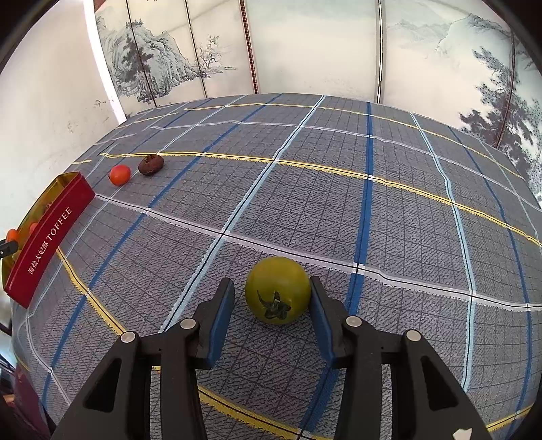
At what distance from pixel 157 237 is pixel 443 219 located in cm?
26.9

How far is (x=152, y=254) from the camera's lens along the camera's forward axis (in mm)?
160

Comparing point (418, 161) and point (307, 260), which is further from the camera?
point (418, 161)

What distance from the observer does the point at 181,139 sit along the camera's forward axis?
314mm

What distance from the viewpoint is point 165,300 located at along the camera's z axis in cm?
13.2

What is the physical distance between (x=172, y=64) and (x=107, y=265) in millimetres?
1381

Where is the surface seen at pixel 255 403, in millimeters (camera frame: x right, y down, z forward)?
(-8, 95, 85)

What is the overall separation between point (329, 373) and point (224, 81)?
114.9 cm

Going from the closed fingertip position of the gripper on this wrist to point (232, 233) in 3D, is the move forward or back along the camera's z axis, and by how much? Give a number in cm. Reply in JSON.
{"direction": "forward", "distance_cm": 3.5}

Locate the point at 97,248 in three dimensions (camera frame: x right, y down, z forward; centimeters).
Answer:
(-19.2, 2.0, 17.3)

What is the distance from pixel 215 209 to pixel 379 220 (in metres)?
0.145

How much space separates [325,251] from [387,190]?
0.100 m

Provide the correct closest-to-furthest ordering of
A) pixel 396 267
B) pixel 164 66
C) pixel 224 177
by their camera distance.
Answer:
pixel 396 267
pixel 224 177
pixel 164 66

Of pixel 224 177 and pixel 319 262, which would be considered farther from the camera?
pixel 224 177

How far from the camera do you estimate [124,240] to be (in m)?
0.175

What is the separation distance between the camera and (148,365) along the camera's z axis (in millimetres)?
61

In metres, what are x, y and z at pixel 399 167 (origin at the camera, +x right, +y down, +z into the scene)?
(0.151, -0.073, 0.201)

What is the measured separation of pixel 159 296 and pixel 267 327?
0.272 ft

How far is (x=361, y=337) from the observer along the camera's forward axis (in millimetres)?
66

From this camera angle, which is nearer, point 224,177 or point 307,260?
point 307,260

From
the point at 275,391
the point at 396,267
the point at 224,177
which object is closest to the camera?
the point at 275,391

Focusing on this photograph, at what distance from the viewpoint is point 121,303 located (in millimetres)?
131

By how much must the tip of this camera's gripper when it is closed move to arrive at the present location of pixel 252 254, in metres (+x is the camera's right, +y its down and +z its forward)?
(-0.014, -0.020, 0.021)

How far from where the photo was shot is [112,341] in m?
0.109

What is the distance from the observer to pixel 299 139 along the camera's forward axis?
0.257 metres

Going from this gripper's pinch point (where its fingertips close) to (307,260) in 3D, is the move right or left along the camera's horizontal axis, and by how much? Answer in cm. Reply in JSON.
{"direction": "right", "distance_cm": 2.5}

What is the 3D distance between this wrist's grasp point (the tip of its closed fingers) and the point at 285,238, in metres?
0.042
